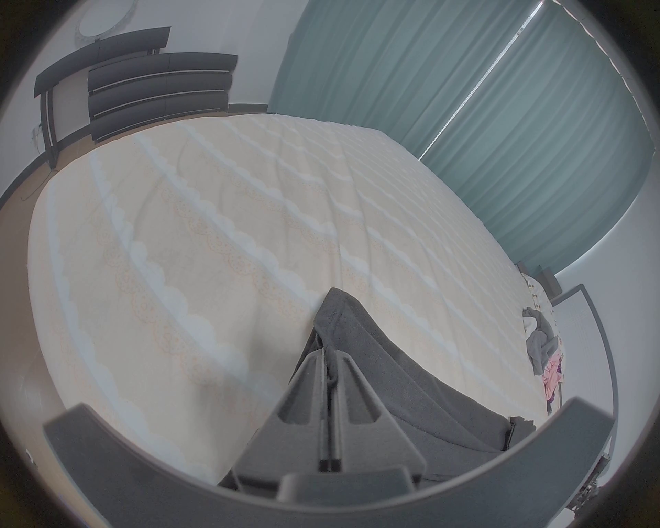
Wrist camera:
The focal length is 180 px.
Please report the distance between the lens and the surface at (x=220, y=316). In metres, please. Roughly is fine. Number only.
0.11
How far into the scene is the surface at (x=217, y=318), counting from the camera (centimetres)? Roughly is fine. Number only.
11
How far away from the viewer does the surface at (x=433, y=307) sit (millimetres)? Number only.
222
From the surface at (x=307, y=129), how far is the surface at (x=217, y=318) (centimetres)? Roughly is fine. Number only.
49
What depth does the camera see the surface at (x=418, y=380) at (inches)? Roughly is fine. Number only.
6
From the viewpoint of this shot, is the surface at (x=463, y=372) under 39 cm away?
Yes
